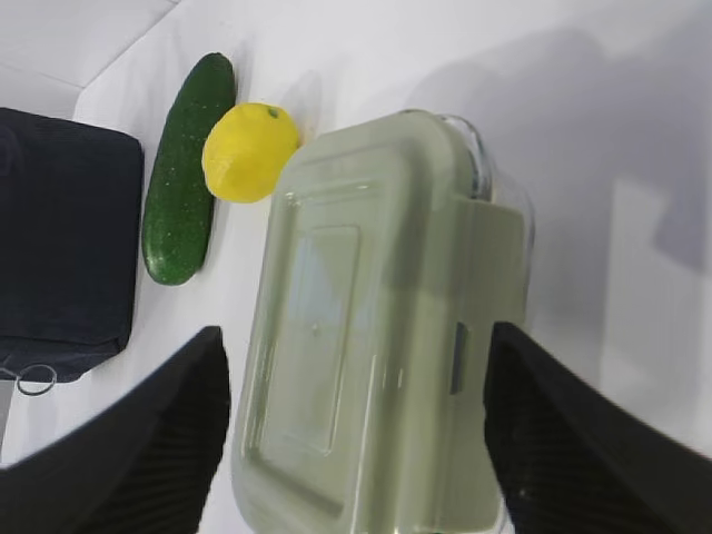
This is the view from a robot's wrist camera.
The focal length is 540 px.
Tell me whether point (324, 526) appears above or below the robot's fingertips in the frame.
Below

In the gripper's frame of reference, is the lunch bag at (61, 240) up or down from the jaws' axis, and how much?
Down 0.110 metres

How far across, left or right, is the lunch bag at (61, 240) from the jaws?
Left 0.235 metres

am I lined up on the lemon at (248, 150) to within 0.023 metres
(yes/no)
No

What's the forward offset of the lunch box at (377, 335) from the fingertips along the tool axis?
~0.023 metres

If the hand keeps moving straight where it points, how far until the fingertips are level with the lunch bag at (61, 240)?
~0.322 metres

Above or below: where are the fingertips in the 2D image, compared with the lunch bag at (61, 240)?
Below

